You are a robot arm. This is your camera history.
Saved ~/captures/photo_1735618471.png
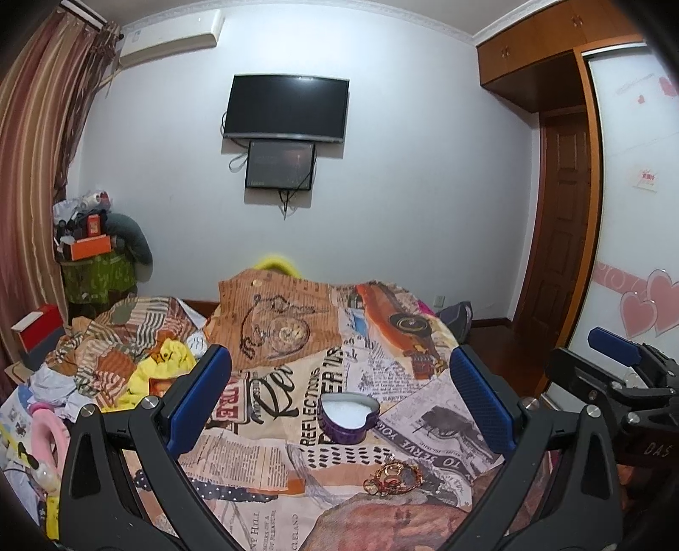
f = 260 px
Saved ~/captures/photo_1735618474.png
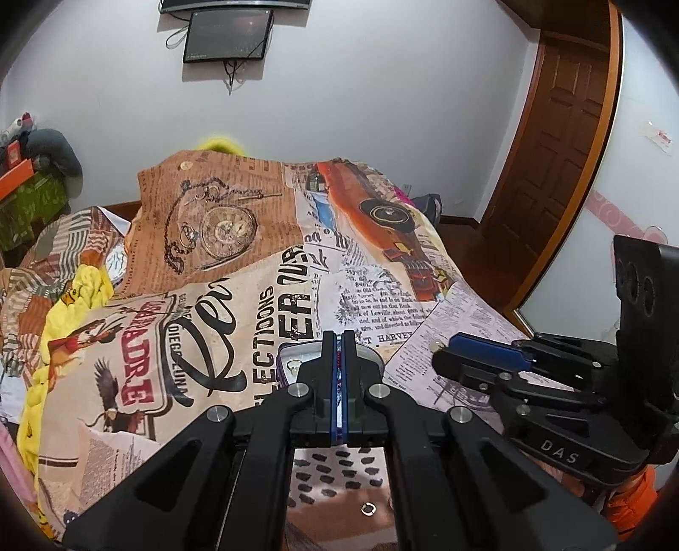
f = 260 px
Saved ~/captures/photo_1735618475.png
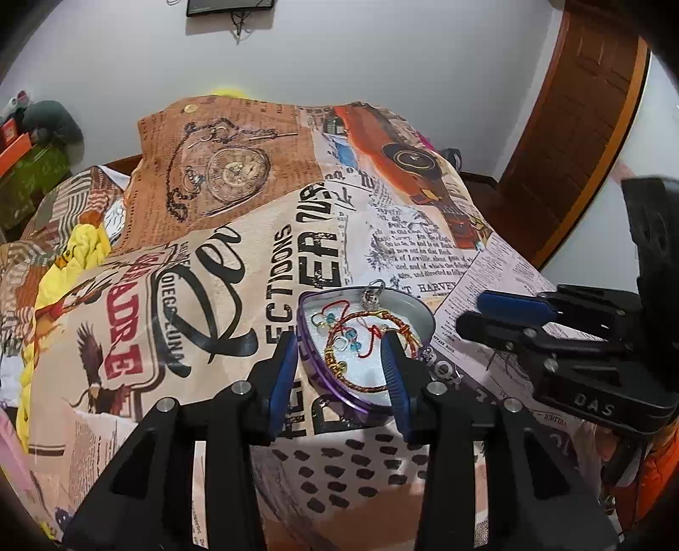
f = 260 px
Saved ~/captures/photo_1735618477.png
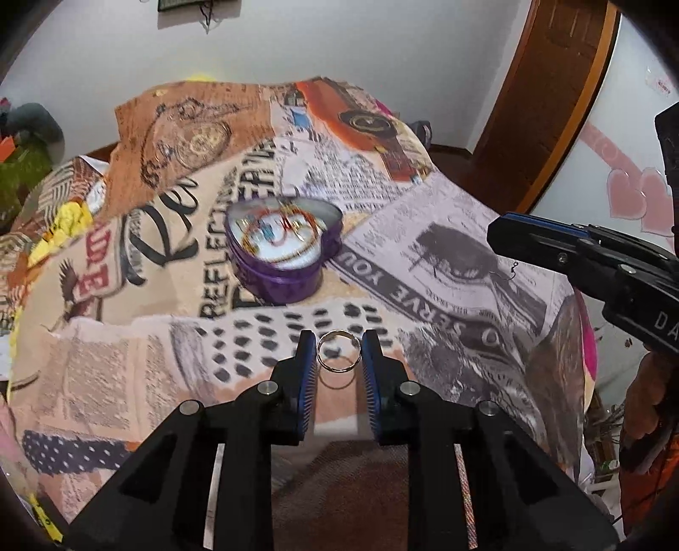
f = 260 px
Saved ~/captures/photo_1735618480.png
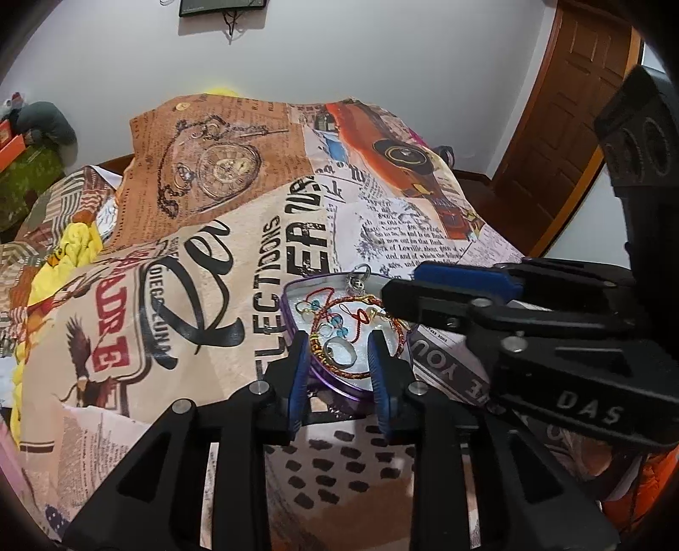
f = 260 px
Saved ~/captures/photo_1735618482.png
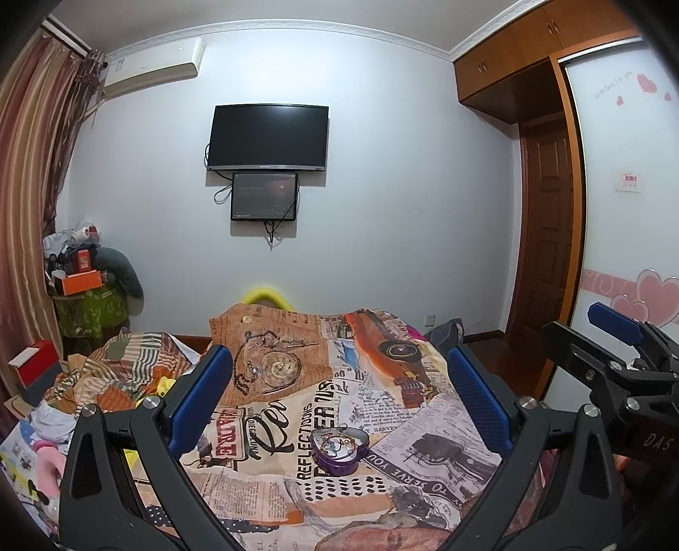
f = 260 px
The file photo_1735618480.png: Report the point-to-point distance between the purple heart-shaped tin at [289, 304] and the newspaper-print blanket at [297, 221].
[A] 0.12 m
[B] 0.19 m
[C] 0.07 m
A
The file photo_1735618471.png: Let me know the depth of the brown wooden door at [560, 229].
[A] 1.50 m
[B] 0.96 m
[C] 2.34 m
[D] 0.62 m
A
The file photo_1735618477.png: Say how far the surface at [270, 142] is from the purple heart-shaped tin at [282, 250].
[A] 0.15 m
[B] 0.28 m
B
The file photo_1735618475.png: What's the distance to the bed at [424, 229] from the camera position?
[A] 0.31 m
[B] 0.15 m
A
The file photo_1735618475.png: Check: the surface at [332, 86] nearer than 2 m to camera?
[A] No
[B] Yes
B
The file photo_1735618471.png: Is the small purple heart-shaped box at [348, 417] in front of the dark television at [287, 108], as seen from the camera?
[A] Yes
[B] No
A
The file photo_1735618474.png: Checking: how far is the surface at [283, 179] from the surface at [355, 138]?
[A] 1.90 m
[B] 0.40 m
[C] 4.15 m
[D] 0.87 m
D
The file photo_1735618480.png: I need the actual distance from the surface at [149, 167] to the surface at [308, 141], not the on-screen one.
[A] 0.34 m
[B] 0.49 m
A
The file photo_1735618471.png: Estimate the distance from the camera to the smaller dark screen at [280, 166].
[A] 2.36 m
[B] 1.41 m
B
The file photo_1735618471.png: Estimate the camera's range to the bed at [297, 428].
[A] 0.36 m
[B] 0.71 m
A
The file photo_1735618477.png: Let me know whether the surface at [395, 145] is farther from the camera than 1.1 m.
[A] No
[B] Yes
A
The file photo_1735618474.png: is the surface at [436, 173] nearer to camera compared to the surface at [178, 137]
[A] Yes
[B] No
B
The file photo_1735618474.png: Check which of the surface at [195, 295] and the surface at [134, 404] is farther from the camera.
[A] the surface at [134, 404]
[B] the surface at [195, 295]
B
